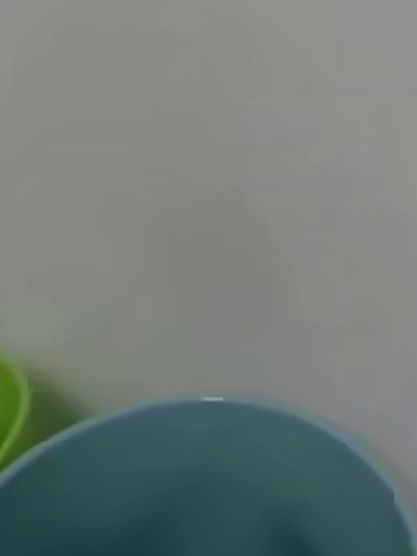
Question: For the log: distance between point (191,182) and point (255,216)? In millimetres, please. A rough figure will do.
Answer: 32 millimeters

Question: How far does point (327,538) sit from point (191,265)? In millimetres, please. A rough figure will do.
Answer: 126 millimeters

Question: Find the distance between point (191,265) and the camera. In millimetres, please. A rough figure will do.
Answer: 277 millimeters

Question: What's the depth of point (368,307) in this frame? In millimetres, please. A rough figure will do.
Answer: 248 millimeters

Question: Find the depth of point (327,538). In millimetres, please. A rough figure will do.
Answer: 257 millimeters

Question: Estimate how far from the lens point (191,182) is. In millimetres, please. A rough figure will do.
Answer: 261 millimeters

